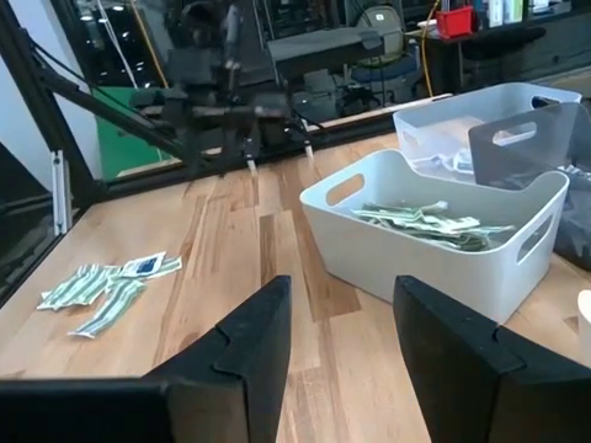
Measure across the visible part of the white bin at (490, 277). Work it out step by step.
Actual size ≈ 20.2 cm
Edges: (306, 217), (550, 249)
Size in pixels = √((550 − 306)² + (249 − 217)²) = 246 px
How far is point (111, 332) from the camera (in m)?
0.39
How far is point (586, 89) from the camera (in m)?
3.60
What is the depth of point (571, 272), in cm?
33.6
